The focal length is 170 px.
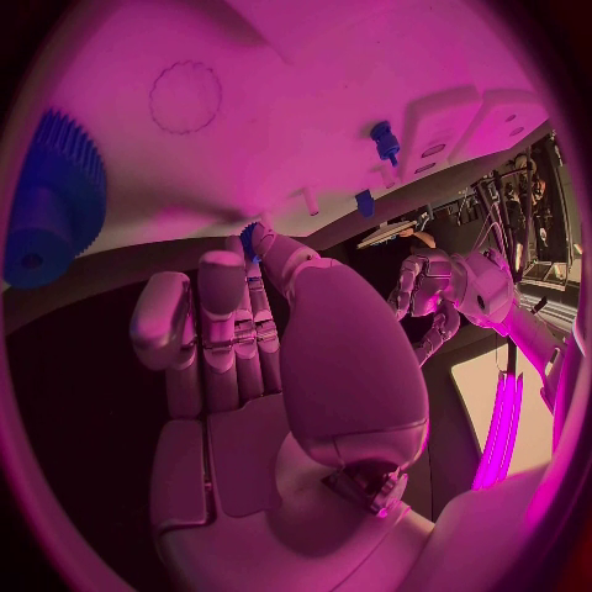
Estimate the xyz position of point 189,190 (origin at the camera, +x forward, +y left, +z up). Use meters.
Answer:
(0.071, 0.053, 0.044)

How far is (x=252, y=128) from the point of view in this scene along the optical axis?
0.184 feet

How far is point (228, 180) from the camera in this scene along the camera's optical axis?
81 millimetres

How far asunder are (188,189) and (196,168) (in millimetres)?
14

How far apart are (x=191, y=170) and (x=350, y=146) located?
9.6cm

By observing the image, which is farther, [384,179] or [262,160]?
[384,179]

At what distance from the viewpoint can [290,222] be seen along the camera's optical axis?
0.199 meters

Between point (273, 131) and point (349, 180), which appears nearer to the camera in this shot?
point (273, 131)

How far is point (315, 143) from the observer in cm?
7.9

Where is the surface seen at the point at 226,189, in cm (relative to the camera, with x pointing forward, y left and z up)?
(8.7, 3.9, 5.1)

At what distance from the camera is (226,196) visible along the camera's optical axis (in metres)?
0.094

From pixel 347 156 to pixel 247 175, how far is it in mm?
72

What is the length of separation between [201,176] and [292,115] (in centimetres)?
4.9

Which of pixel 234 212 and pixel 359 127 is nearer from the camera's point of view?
pixel 359 127

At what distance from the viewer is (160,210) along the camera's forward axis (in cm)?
7.1

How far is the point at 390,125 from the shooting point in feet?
0.237

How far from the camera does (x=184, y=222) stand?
0.094m

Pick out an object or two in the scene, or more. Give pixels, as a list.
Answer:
- toothed blue gear [52,199]
